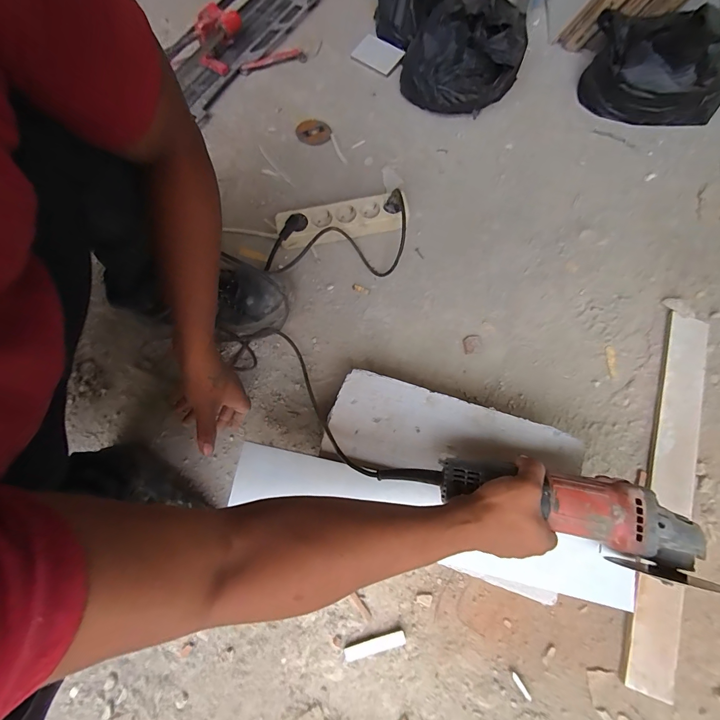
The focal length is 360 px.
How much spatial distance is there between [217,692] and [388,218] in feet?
2.525

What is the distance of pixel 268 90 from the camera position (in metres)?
0.823

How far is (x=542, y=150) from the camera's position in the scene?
2.385 feet

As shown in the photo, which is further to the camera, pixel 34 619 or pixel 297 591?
pixel 297 591

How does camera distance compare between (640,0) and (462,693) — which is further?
(640,0)

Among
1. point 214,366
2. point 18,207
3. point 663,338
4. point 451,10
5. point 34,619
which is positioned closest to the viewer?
point 34,619

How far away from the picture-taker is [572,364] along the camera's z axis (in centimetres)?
59.5

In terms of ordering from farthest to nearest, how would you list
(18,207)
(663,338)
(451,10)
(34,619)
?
(451,10), (663,338), (18,207), (34,619)

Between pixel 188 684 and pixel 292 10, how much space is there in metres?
1.405

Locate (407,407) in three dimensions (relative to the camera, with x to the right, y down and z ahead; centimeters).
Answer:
(6.2, 6.3, 47.1)

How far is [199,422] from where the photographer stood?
1.357 ft

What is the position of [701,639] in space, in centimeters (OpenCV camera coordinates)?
(46.1, 37.8, 48.0)

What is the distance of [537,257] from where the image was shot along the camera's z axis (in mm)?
655

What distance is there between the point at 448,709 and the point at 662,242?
0.828 m

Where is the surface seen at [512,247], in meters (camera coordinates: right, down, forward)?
(0.282, -0.208, 0.658)

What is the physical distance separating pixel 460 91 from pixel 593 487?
0.753 metres

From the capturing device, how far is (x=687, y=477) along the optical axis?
21.01 inches

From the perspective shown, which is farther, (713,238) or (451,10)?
(451,10)

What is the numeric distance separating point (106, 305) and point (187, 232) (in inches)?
17.71

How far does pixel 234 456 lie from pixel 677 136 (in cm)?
108.1

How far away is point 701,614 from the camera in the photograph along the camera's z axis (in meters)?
0.488

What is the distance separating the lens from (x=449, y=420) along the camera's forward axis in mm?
464

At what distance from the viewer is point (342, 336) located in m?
0.629
